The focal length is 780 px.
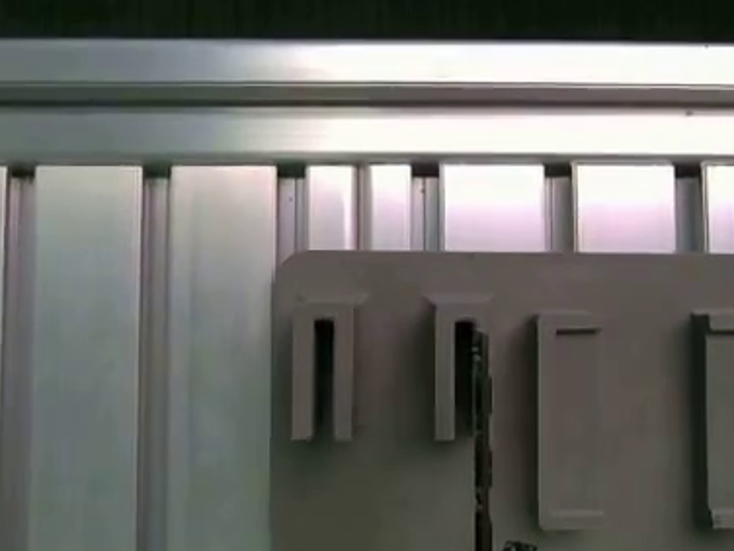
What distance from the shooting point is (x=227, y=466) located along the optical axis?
0.224 m

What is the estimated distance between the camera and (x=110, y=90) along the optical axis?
0.756 feet

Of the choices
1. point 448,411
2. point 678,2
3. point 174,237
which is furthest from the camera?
point 678,2

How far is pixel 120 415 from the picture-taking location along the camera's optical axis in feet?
0.745

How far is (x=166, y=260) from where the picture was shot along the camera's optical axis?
230mm

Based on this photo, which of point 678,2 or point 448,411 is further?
point 678,2

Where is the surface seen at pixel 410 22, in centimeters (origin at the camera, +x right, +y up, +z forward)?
(5.8, 32.9, 99.8)

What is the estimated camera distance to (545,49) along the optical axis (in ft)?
0.740

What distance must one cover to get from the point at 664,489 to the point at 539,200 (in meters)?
0.090

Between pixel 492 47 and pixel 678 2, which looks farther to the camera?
pixel 678 2

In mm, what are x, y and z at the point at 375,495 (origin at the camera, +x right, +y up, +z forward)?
(3, -61, 218)

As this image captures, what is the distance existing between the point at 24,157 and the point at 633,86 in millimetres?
180

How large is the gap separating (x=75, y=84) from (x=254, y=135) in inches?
2.11

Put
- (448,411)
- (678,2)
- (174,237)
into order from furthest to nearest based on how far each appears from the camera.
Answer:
1. (678,2)
2. (174,237)
3. (448,411)

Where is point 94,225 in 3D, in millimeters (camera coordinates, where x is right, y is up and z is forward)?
(-78, 14, 230)

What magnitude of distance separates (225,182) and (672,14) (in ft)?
3.102

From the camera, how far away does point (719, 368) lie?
20.6 centimetres

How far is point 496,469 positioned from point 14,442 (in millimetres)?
138

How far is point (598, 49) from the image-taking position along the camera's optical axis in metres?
0.225

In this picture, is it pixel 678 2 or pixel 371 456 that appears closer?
pixel 371 456

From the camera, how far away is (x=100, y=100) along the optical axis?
23.3 centimetres

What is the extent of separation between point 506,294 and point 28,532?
152 millimetres

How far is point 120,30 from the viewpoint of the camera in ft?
3.317
